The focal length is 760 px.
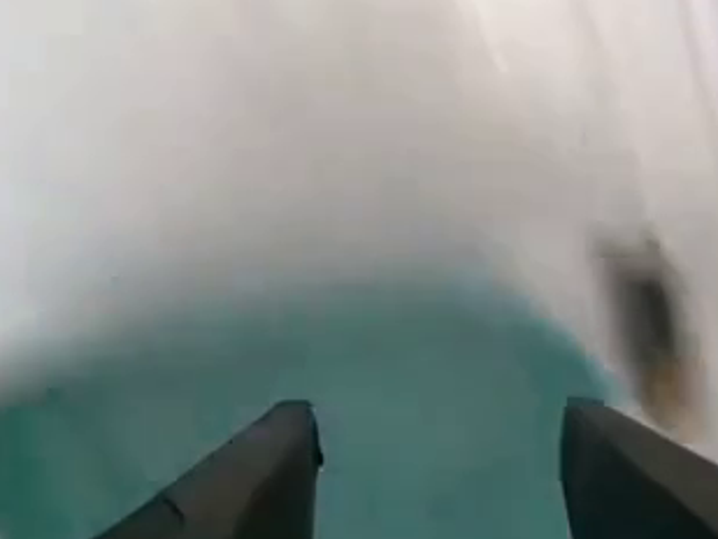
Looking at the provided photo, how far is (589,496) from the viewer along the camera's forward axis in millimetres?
98

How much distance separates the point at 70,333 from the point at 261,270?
5.7cm

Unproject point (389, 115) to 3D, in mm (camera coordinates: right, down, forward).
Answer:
(8, -38, 190)

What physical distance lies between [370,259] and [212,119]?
5.3 cm

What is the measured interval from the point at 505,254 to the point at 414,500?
0.077 m

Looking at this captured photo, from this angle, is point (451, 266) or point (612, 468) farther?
point (451, 266)

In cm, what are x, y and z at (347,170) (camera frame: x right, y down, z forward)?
(-0.3, -2.5, 19.4)

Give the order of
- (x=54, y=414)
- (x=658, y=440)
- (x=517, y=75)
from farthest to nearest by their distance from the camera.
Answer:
(x=54, y=414) → (x=517, y=75) → (x=658, y=440)

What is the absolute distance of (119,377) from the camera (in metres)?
0.213

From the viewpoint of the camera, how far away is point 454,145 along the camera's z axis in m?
0.191

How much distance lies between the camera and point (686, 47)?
18.2 centimetres

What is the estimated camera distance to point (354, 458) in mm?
215

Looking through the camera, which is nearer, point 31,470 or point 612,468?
point 612,468

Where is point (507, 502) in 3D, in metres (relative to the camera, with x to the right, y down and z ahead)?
(0.043, 0.068, 0.216)

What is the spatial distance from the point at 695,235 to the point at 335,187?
3.70 inches

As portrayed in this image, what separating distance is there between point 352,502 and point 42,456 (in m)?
0.092

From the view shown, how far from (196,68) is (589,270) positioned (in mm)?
113

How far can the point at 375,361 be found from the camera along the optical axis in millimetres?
207

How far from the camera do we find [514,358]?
0.671ft

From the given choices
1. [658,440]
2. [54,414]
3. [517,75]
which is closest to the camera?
[658,440]

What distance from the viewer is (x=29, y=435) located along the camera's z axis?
0.719 feet

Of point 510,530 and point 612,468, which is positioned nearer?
point 612,468

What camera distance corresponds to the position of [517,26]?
0.600 feet
